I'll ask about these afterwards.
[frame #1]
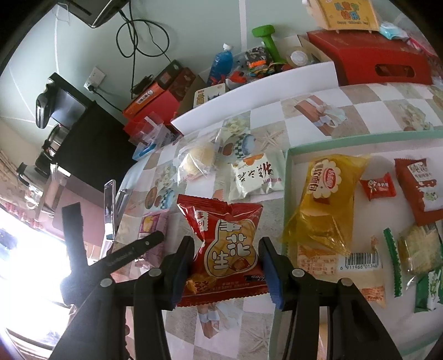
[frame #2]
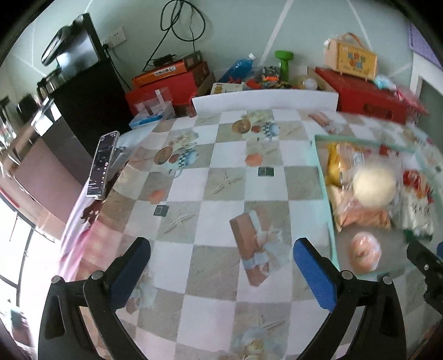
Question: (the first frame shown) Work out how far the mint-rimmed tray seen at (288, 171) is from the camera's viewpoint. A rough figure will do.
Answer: 7 in.

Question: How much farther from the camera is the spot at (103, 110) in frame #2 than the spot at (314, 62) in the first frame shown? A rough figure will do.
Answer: 7 in.

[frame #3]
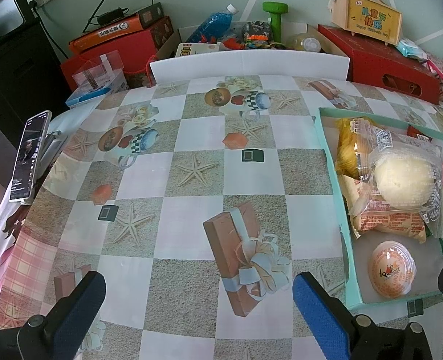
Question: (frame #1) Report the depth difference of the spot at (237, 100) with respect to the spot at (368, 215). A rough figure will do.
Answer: 8 in.

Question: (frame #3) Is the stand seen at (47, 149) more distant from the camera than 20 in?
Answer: No.

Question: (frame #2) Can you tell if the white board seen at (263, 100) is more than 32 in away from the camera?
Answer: No.

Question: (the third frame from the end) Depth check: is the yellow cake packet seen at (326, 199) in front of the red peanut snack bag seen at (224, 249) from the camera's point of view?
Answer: No.

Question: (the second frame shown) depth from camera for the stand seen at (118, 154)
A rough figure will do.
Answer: 15 in.

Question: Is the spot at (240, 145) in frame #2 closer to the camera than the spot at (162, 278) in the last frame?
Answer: No.

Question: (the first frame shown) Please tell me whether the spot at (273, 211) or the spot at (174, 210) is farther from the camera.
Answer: The spot at (174, 210).

